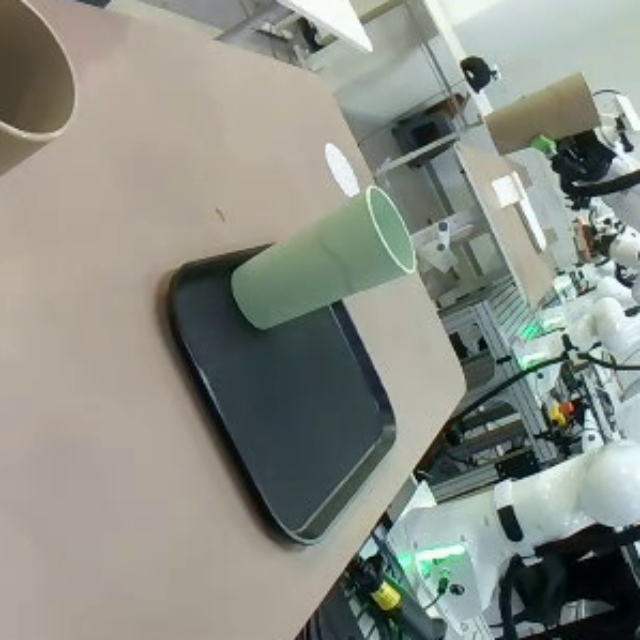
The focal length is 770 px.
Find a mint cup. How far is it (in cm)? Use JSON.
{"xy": [358, 249], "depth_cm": 64.6}
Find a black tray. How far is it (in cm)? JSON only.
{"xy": [296, 399], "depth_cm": 74.2}
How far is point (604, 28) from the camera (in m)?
4.831
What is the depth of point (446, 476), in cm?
297.5
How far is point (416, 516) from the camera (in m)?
1.225
